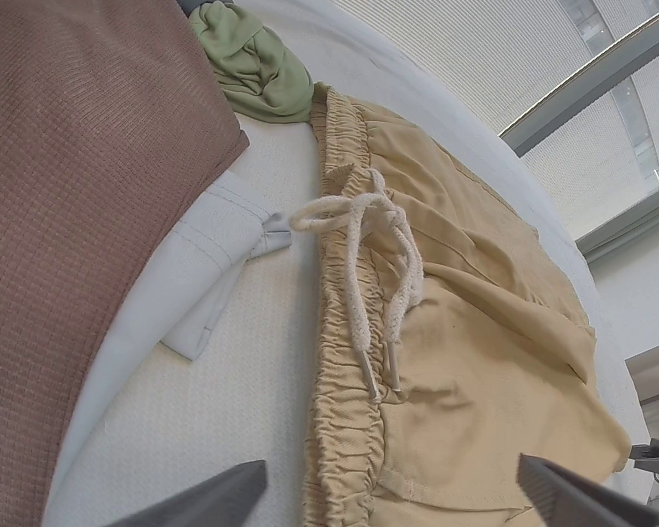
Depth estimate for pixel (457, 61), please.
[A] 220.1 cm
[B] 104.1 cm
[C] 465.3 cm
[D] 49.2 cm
B
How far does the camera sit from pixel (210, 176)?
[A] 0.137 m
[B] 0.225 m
A
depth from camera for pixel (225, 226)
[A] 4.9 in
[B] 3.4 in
A
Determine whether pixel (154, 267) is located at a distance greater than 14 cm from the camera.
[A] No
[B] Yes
A
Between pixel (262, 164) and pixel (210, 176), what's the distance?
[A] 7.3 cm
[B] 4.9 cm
B
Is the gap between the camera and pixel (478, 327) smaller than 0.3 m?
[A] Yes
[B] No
A
